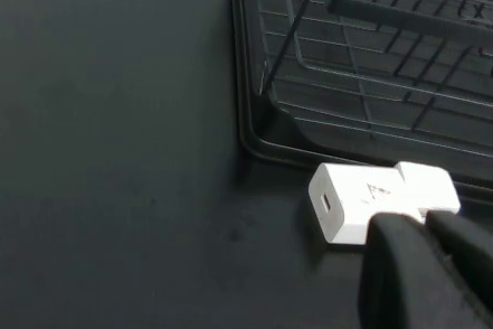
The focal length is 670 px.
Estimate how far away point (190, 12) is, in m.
0.628
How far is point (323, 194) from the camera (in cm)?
45.3
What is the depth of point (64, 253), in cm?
38.6
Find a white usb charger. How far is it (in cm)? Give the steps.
Pixel: (377, 199)
Opposite edges: (311, 205), (460, 203)
Apparent span = √((460 - 311)² + (205 - 203)²) = 149 px
Actual span ≈ 9.8 cm
Depth = focal length × actual span / apparent span = 670 × 9.8 / 149 = 44.1 cm
